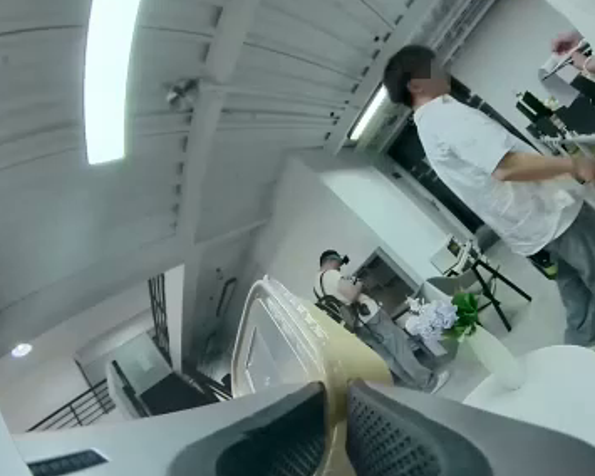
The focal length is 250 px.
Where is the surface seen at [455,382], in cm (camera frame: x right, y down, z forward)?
(141.3, 133.2, 183.8)

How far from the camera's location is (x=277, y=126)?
9.313 ft

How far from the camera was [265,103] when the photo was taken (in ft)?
8.08

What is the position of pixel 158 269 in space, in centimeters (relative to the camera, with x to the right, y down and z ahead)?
(-151.5, 31.8, 263.8)

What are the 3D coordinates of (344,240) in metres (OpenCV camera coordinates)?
(0.575, 0.029, 3.088)

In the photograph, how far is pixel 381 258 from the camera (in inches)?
108.18

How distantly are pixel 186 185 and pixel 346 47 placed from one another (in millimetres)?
2253

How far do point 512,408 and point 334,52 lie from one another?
3.19 meters

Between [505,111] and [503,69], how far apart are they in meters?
0.77

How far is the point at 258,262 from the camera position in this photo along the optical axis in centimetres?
428.4

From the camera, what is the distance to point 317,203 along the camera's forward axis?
3.20m

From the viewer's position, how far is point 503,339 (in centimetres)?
167.7

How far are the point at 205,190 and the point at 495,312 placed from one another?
11.290 ft

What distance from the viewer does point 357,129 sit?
9.994 feet

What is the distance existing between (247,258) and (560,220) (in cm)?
426.3

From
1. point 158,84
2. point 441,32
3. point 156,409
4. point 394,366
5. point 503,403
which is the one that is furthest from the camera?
point 156,409

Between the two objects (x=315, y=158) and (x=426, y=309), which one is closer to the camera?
(x=426, y=309)

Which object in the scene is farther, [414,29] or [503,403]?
[414,29]

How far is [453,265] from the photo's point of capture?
2.67 meters

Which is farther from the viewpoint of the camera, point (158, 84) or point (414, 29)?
point (414, 29)

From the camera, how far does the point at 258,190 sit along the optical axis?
11.505ft

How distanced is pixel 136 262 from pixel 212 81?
1.87m

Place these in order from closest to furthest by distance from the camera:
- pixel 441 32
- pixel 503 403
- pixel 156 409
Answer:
pixel 503 403 → pixel 441 32 → pixel 156 409
